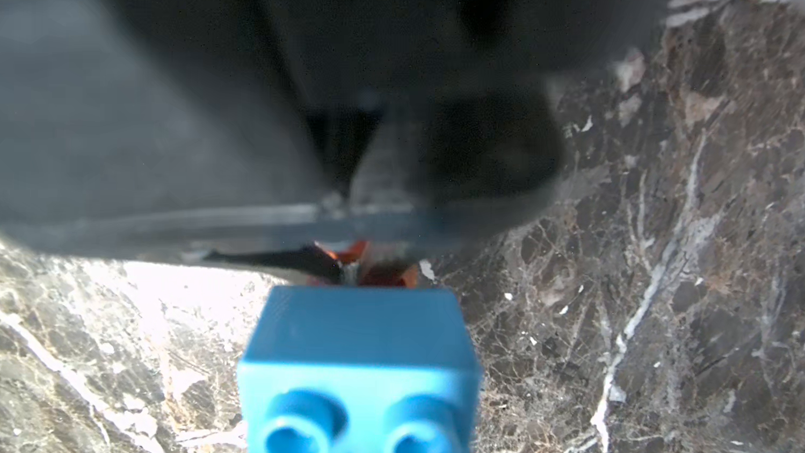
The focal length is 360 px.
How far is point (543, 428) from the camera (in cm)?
20.0
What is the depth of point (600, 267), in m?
0.165
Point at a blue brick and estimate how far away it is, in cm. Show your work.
Pixel: (359, 367)
Endpoints: (241, 405), (475, 405)
Apparent size = 475 - 241 = 234 px
Physical size ≈ 3.1 cm
Distance from the camera = focal length · physical size / apparent size = 360 · 3.1 / 234 = 4.8 cm
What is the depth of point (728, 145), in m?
0.148
